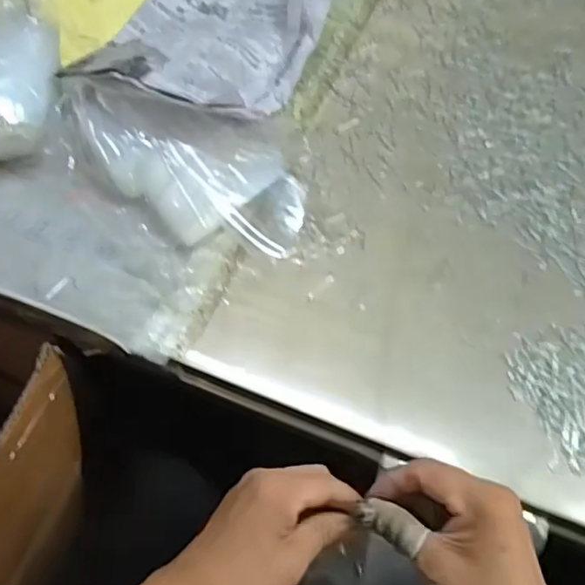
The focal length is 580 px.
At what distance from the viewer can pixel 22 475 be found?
45.7cm

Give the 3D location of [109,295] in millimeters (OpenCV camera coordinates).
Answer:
(-152, 2, 470)

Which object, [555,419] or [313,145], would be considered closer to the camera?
[555,419]

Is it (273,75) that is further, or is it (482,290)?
(273,75)

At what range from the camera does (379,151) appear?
58.4 centimetres

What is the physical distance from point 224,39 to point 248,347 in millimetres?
348

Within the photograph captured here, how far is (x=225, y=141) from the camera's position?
54.9 cm

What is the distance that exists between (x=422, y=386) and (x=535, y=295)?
0.130 meters

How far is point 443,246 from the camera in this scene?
1.709 feet

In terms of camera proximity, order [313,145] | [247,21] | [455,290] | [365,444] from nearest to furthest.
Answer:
[365,444] < [455,290] < [313,145] < [247,21]

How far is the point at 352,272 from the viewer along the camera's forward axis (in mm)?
503

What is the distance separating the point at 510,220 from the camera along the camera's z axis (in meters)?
0.542

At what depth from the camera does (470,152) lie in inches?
23.07

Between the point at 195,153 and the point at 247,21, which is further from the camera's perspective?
the point at 247,21

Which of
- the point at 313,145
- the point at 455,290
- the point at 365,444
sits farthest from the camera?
the point at 313,145

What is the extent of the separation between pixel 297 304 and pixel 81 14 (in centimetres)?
41.7

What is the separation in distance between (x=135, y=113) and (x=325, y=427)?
34.9 centimetres

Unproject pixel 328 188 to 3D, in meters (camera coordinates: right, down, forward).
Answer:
(0.033, -0.097, 0.553)

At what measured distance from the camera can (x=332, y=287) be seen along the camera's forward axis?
494mm

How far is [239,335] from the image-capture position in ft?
1.532

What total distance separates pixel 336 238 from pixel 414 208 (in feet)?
0.269

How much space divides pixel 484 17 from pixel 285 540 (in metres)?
0.638

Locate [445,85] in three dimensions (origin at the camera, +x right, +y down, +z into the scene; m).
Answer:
(0.161, -0.219, 0.635)
